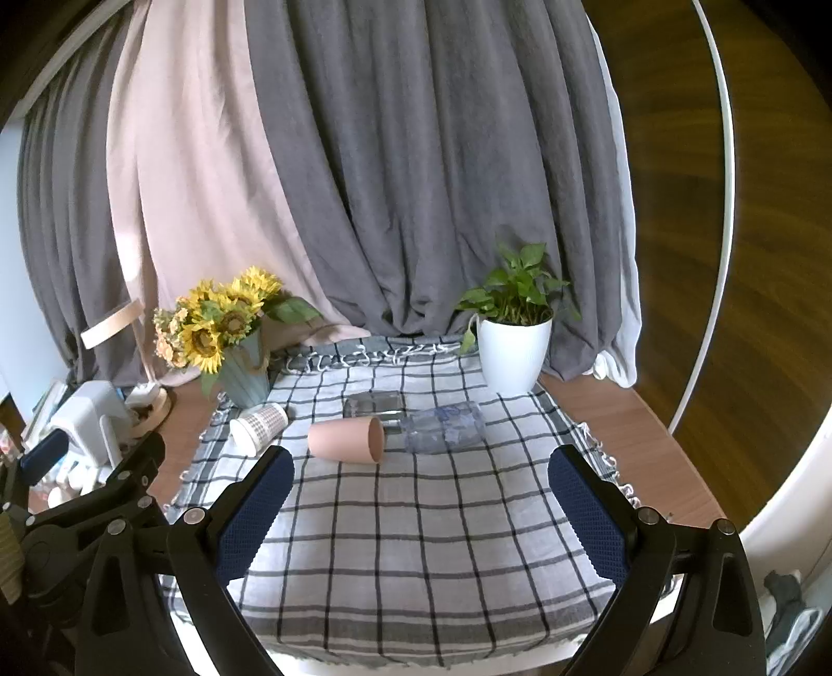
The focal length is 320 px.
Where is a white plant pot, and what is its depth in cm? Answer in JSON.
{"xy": [512, 353], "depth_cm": 53.4}
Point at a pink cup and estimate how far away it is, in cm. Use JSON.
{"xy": [348, 440], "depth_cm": 44.7}
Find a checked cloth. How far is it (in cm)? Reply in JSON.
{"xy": [443, 559], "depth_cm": 32.9}
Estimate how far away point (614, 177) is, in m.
0.43
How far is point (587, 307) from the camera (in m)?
0.53
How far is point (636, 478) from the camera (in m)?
0.39
